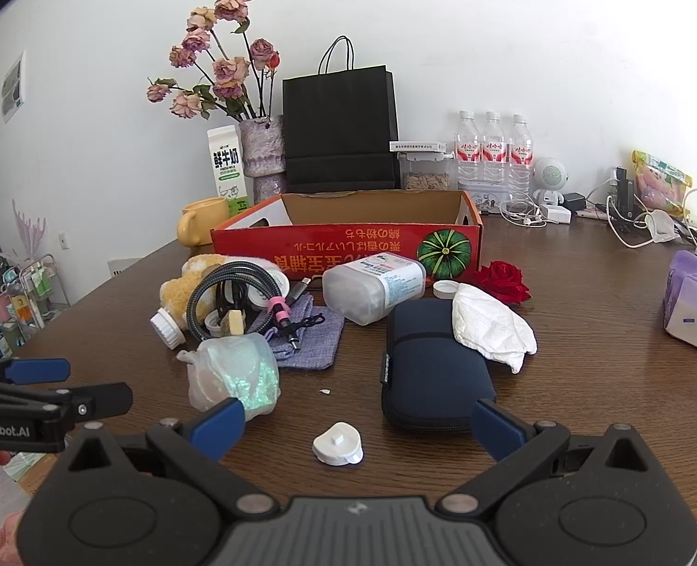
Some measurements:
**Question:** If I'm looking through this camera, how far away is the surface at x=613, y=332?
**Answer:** ~0.272 meters

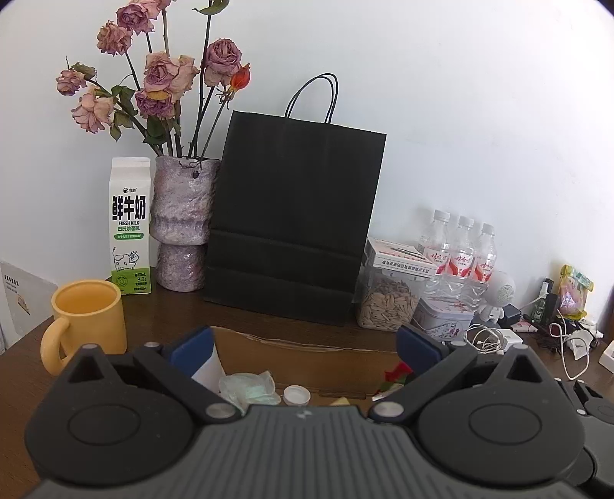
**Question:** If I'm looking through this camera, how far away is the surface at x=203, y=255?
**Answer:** ~0.499 meters

